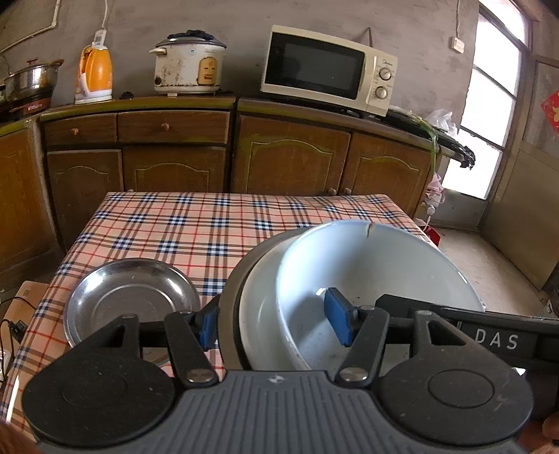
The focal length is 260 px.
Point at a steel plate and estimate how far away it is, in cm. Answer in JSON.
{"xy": [129, 297], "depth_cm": 35.5}
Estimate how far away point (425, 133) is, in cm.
79.2
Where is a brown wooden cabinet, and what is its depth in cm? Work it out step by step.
Pixel: (290, 164)
Endpoints: (235, 153), (344, 166)
Size in pixels = √((344 - 235)² + (166 - 153)²) = 110 px
True size ≈ 35.9 cm
Depth = focal length · true size / size in pixels = 260 · 35.9 / 110 = 84.9 cm
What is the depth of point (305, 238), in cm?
13.9
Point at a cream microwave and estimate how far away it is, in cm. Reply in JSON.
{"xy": [328, 70], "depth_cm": 71.6}
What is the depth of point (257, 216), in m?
0.622
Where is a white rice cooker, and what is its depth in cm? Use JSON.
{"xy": [189, 65], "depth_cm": 71.0}
